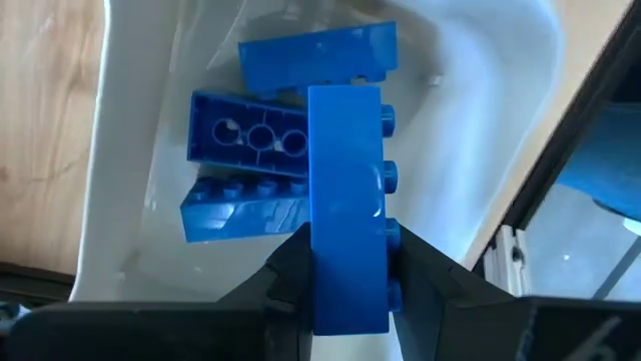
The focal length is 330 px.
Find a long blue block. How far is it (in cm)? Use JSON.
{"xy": [353, 178], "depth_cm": 8.2}
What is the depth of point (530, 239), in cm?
24.0
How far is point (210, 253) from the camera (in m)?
0.200
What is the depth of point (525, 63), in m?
0.110
